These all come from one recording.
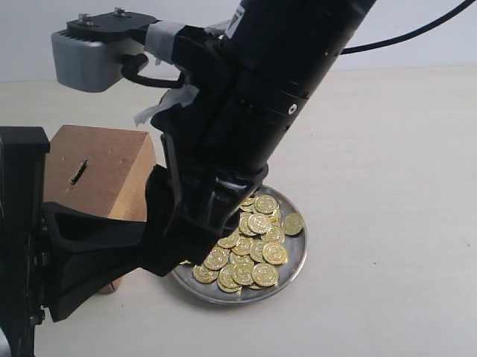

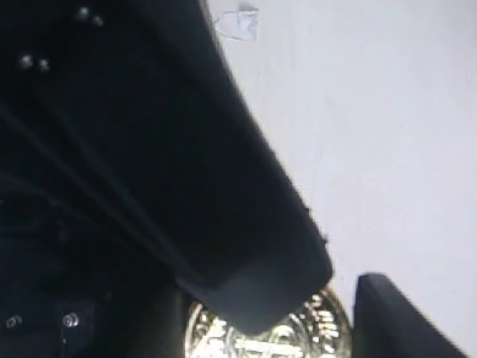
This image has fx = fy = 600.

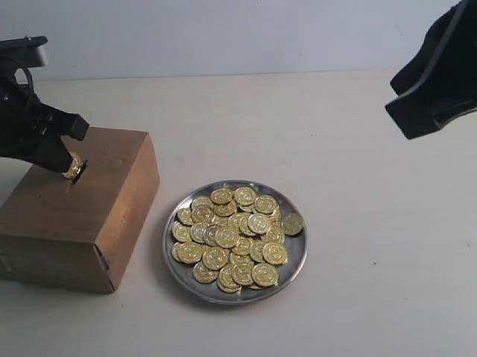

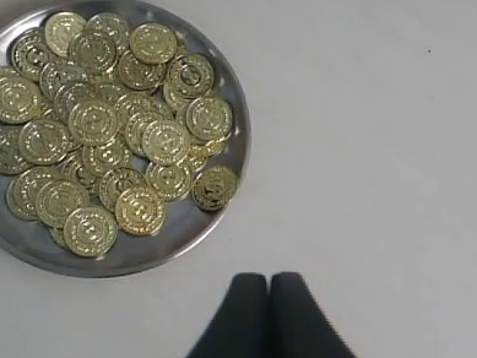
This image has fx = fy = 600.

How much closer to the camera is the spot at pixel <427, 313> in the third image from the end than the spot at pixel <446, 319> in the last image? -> 115 millimetres
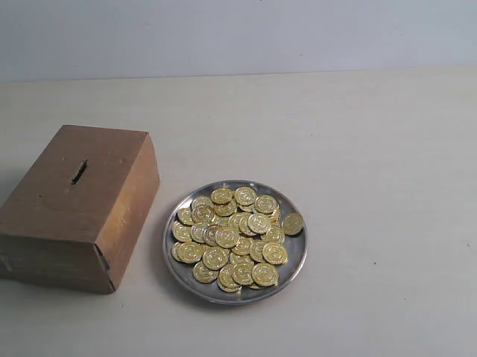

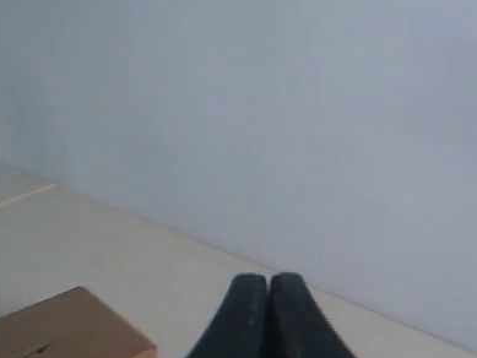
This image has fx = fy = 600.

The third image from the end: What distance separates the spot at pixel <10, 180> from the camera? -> Approx. 419 millimetres
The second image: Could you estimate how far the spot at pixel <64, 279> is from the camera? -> Approx. 437 millimetres
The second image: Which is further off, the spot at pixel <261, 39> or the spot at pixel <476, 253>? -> The spot at pixel <261, 39>
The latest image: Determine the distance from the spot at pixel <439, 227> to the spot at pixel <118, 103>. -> Approx. 512 millimetres
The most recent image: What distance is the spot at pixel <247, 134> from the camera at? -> Approx. 803 millimetres
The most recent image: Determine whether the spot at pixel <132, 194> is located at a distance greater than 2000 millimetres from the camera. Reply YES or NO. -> NO
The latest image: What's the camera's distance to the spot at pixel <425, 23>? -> Approx. 602 millimetres
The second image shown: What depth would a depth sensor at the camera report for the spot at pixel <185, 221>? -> Approx. 103 millimetres
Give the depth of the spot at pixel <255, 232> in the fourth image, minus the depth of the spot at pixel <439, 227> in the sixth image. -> -245 millimetres
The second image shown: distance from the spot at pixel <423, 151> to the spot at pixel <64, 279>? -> Approx. 262 millimetres
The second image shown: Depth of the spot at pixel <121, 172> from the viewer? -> Approx. 105 millimetres
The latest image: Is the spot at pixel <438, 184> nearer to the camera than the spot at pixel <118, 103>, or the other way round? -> The spot at pixel <438, 184>
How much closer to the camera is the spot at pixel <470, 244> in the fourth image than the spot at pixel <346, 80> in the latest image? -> 224 millimetres
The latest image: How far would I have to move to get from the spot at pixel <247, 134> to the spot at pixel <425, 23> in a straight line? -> Approx. 286 millimetres
